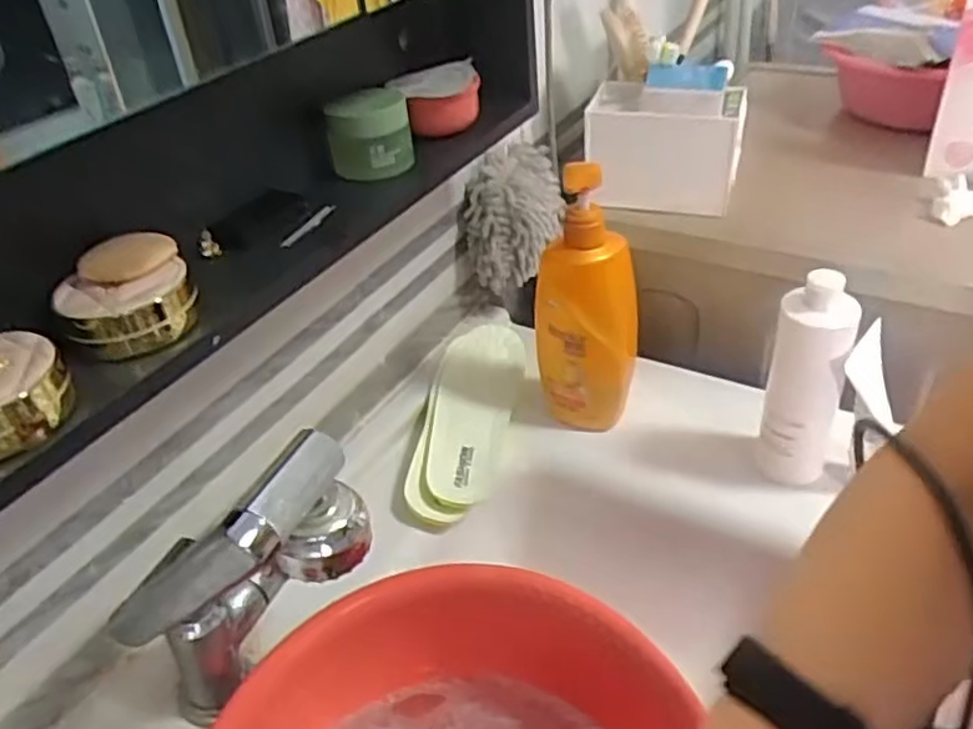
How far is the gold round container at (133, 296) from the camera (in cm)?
44.4
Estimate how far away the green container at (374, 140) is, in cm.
59.1
